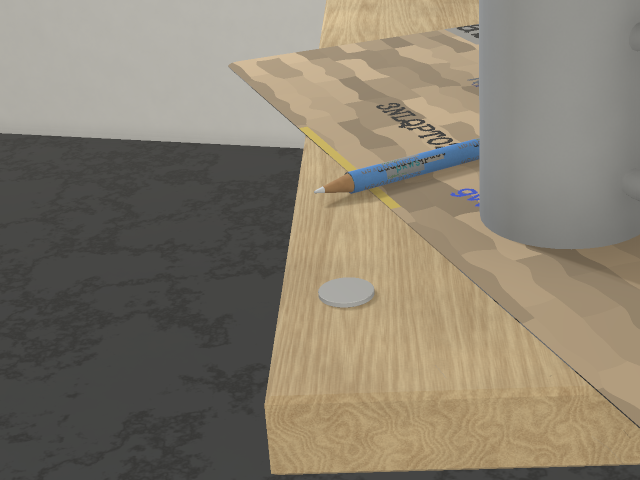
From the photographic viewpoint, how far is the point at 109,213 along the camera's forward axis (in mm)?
2945

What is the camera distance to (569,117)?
1.319 ft

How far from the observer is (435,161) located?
1.638 feet

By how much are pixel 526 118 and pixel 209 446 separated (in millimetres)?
1612

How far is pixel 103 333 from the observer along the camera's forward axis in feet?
7.695

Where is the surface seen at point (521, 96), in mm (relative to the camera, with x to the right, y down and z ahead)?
(73, -52, 407)

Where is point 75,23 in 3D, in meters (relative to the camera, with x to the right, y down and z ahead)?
(-0.736, -0.652, 3.374)

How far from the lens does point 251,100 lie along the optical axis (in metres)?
3.299

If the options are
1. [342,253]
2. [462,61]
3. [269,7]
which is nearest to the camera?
[342,253]

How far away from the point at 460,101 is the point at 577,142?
0.642 ft

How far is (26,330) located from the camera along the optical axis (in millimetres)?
2379

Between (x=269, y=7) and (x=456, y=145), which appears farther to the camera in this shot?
(x=269, y=7)

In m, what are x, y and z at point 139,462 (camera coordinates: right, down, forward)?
(-0.309, 0.380, 1.916)

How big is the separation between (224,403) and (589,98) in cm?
172.9

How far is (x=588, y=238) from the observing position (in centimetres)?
42.1

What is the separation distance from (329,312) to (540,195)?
0.306 feet

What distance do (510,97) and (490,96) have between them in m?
0.012

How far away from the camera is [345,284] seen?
1.328 ft

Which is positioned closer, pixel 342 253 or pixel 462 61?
pixel 342 253

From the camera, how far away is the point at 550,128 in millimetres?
406

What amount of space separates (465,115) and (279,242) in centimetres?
214.3

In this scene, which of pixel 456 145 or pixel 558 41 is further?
pixel 456 145

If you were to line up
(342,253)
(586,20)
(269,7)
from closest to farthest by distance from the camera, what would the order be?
1. (586,20)
2. (342,253)
3. (269,7)
